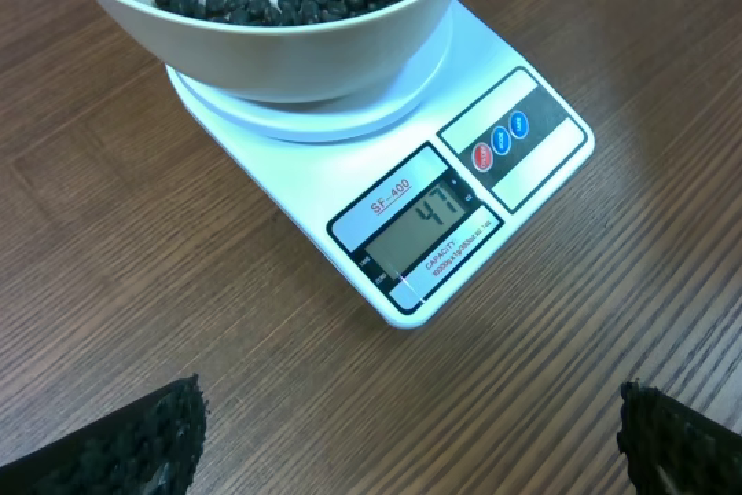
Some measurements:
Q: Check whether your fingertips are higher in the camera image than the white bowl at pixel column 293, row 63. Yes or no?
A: no
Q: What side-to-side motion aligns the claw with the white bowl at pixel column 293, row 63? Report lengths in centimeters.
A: left: 4.2 centimeters
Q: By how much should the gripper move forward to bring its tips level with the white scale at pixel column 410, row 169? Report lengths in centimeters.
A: about 13.9 centimeters
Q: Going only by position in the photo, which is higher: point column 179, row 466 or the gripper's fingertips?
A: the gripper's fingertips
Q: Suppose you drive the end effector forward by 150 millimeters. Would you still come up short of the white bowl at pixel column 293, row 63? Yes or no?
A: no
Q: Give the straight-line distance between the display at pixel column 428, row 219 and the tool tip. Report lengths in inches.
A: about 4.9 inches
